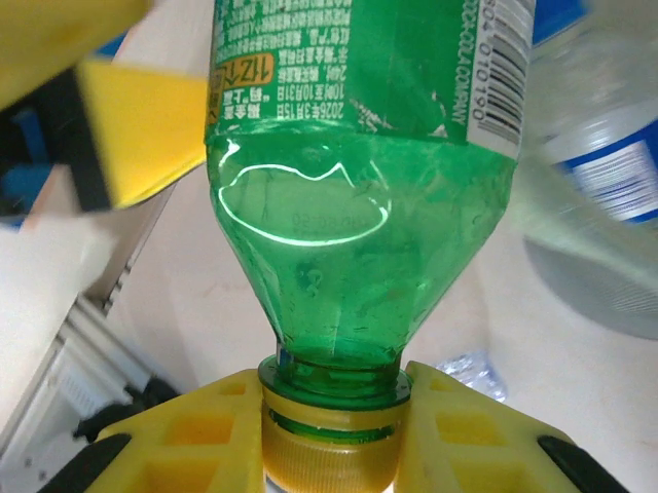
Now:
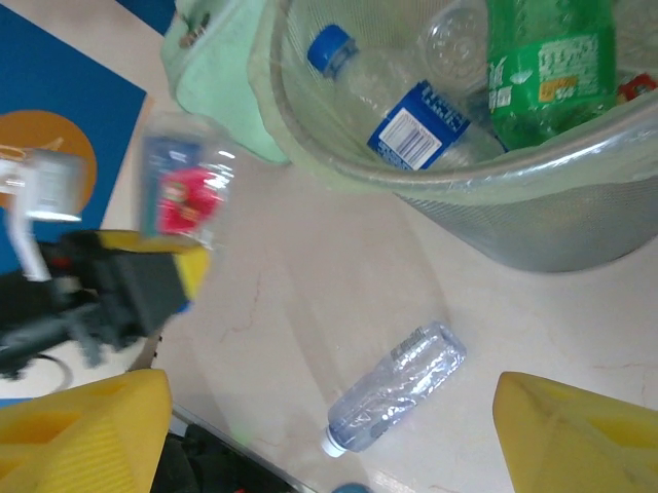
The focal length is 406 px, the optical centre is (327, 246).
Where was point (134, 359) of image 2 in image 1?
[90, 283]
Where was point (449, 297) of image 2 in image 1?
[495, 322]
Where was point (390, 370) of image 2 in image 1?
hidden
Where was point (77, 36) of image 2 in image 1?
out of view
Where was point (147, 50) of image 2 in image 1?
out of view
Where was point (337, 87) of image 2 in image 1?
[542, 79]
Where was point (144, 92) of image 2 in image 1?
out of view
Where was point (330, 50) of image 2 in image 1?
[556, 22]
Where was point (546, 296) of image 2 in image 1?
[607, 352]
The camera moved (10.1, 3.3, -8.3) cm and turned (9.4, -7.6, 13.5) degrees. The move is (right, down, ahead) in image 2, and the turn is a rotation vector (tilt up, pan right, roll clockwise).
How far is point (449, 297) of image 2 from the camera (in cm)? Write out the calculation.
Match in image 1: (495, 322)
Lens distortion: small
With the camera's turn undone = (495, 322) rotated by (-9.4, 7.6, -13.5) degrees = (593, 348)
Disparity in x = 593 - 449 = 144 px
Pixels from centre = 593 - 327 = 266 px
Depth = (focal length * move right - pixels from centre * move ahead) / disparity = (406 * 10.1 - 266 * (-8.3)) / 144 = (4100.6 - (-2207.8)) / 144 = 6308.4 / 144 = 43.8 cm
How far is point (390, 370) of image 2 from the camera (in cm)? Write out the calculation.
Match in image 1: hidden, so can't triangulate
Depth: about 40.2 cm
